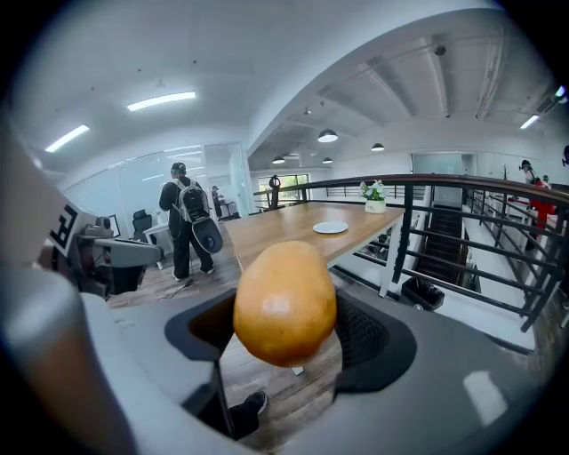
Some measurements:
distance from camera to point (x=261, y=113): 2.20 m
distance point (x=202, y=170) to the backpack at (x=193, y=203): 2.27 m
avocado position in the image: no avocado in view
